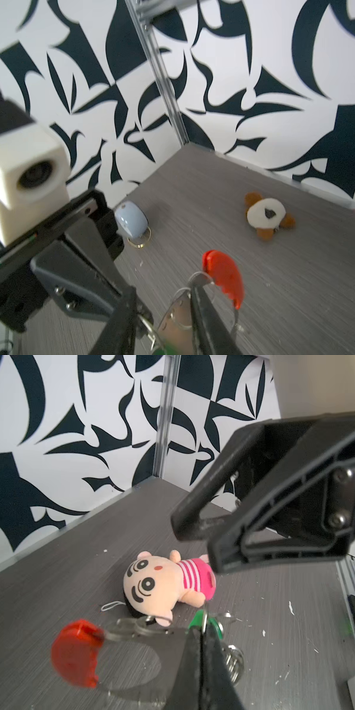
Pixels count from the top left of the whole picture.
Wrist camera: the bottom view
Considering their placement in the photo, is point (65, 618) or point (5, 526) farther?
point (5, 526)

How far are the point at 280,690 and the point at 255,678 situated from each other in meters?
0.045

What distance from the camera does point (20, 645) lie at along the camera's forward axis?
33.4 cm

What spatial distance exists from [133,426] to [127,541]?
1.133 ft

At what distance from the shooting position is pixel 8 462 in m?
0.387

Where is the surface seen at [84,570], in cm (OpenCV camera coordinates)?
(-18.9, 7.2, 44.3)

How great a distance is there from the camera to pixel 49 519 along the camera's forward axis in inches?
19.99

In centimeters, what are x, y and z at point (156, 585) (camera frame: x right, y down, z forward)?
(-3.1, 8.2, 34.0)

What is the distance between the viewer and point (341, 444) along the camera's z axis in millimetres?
70

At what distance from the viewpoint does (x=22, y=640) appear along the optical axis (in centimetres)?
33.8

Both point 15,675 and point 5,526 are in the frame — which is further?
point 5,526

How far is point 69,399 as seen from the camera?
0.429 metres

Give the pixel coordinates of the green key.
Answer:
(196, 620)

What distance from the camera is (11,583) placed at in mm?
400

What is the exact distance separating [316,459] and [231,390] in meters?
0.663

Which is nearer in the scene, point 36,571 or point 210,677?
point 210,677

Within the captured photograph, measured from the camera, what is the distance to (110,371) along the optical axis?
18.79 inches

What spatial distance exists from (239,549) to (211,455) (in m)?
0.707
